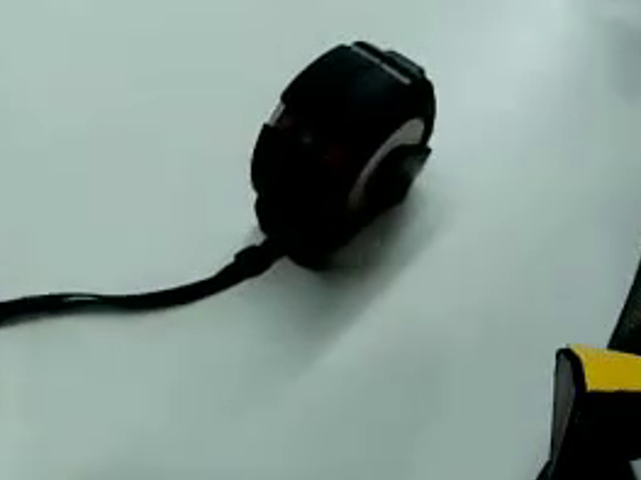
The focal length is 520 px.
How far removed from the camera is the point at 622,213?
29.7cm

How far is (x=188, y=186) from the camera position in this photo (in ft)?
0.826

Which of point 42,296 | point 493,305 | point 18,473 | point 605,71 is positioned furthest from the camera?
point 605,71

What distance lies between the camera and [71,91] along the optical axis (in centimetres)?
27.9

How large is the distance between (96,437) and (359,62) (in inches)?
6.88

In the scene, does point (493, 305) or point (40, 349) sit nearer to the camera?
point (40, 349)

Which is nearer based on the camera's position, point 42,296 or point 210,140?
point 42,296

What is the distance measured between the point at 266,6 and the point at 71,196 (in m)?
0.229

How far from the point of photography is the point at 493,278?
0.822 ft

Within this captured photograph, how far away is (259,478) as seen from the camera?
0.176 metres

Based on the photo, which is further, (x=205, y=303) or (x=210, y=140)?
(x=210, y=140)

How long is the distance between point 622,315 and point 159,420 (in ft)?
0.779

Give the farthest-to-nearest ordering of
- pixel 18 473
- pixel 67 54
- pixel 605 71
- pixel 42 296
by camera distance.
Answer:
pixel 605 71, pixel 67 54, pixel 42 296, pixel 18 473

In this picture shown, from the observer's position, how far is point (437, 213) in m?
0.270

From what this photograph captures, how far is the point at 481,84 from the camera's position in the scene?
0.353 metres

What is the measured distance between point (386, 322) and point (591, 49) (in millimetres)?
367

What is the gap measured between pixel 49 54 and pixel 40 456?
26.1cm

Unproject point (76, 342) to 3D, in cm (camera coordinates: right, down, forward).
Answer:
(-9.7, 4.6, 19.2)

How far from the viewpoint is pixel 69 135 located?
0.258 meters

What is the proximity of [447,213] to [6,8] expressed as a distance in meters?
0.362

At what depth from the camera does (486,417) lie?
0.671 ft

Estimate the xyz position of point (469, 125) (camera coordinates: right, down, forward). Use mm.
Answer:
(98, -71, 322)

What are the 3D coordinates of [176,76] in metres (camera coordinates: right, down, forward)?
(-0.090, -0.101, 0.303)
